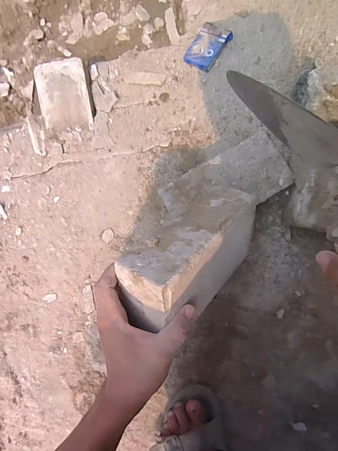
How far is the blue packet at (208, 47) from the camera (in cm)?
53.7
